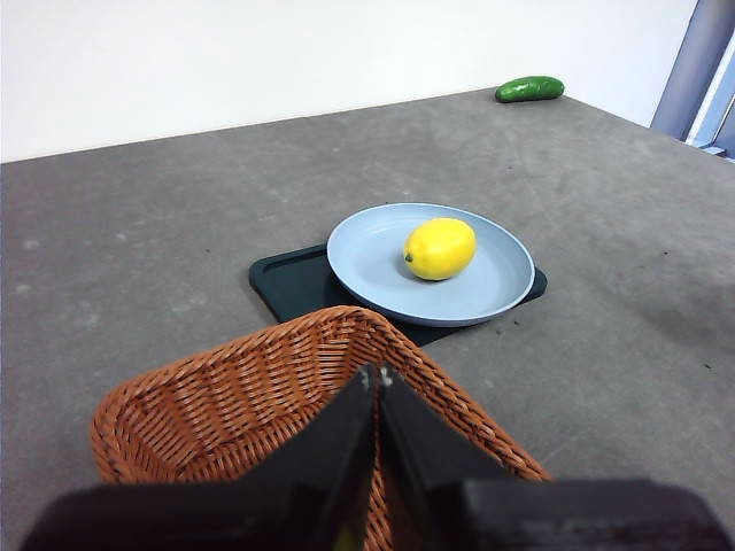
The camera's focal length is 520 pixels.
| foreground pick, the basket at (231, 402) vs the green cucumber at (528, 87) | basket |
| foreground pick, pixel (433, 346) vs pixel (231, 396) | pixel (231, 396) |
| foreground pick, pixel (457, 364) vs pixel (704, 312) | pixel (457, 364) |
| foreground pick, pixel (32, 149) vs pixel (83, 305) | pixel (83, 305) |
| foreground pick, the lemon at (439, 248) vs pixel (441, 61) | lemon at (439, 248) |
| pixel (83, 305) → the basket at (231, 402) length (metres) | 0.199 |
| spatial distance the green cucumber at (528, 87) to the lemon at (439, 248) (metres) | 0.643 |
